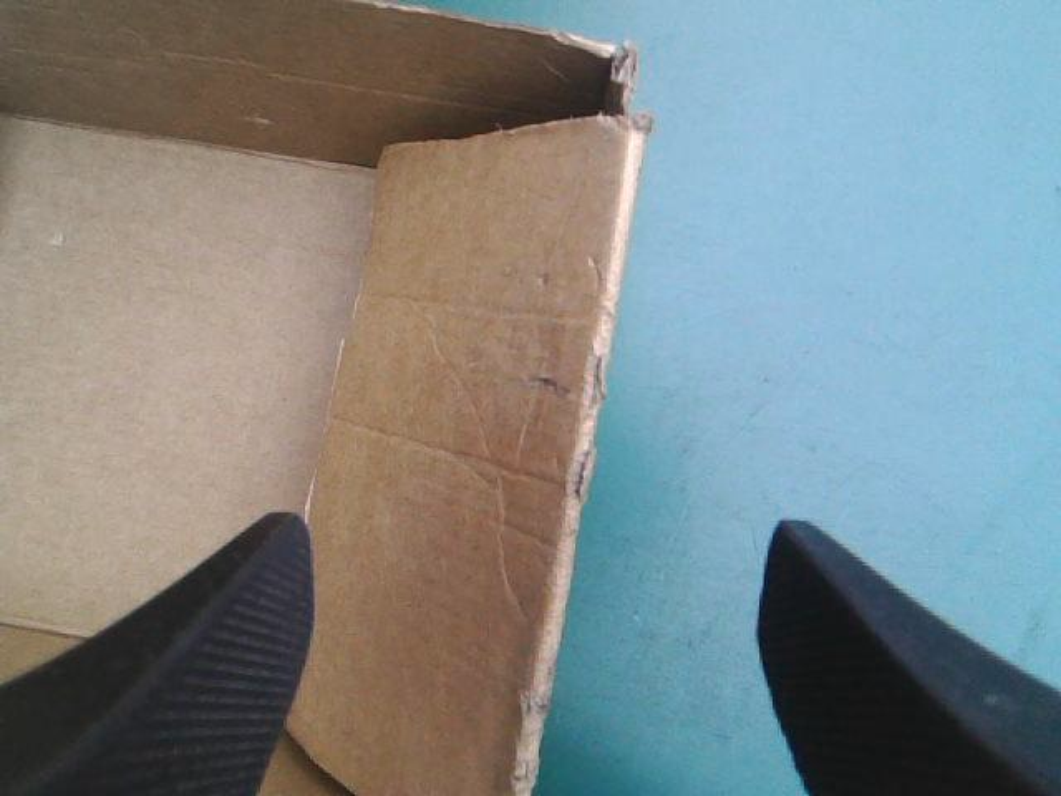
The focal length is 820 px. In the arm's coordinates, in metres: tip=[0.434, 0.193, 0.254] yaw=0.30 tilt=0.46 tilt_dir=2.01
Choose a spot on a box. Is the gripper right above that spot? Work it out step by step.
Box: at (315, 232)
Spot straight below the gripper: (561, 494)
Gap right in the picture ≈ -0.087 m
Gap up in the picture ≈ 0.090 m
Picture right, in the arm's axes = (cos(yaw), sin(yaw)) = (cos(0.30), sin(0.30)) = (0.955, 0.296)
Picture up, in the arm's axes = (-sin(yaw), cos(yaw)) = (-0.296, 0.955)
Move = gap right · picture right + gap up · picture up = -0.087 · (0.955, 0.296) + 0.090 · (-0.296, 0.955) = (-0.110, 0.060) m
New position = tip + move = (0.434, 0.193) + (-0.110, 0.060) = (0.324, 0.253) m
Length of the move = √((-0.110)² + 0.060²) = 0.125 m
Lined up (within 0.02 m)? 0.125 ≥ 0.02, so no
